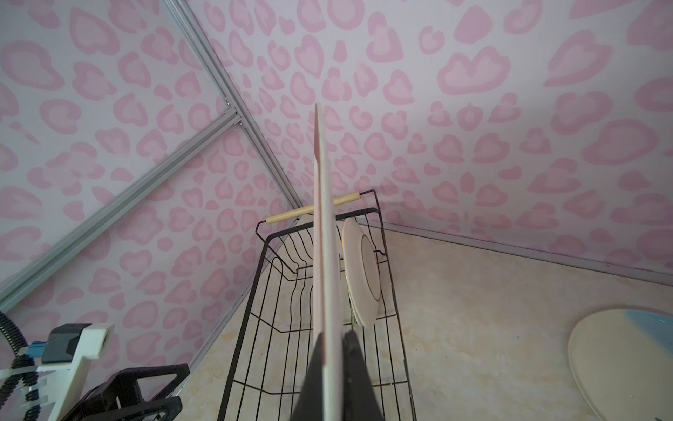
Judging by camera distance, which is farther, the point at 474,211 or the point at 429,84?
the point at 474,211

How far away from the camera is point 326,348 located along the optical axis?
0.07m

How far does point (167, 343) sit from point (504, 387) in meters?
0.79

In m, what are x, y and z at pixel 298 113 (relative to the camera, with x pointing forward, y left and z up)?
(0.623, 0.094, 0.245)

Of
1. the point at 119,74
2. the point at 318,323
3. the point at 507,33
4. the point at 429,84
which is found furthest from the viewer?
the point at 119,74

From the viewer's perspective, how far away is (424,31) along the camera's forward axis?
376mm

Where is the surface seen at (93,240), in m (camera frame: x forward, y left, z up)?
(0.503, 0.516, -0.056)

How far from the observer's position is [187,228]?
652 millimetres

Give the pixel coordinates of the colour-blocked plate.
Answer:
(326, 255)

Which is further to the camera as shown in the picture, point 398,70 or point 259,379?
point 259,379

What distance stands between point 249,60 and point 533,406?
0.86 meters

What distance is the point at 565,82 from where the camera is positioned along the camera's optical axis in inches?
13.06

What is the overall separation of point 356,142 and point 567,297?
1.709 feet

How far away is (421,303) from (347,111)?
44.5 cm

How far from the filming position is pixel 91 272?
50.7 cm

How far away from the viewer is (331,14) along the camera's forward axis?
0.43m

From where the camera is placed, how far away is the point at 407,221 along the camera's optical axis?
0.69 metres

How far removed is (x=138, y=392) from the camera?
1.024ft

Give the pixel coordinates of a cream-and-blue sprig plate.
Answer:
(625, 357)
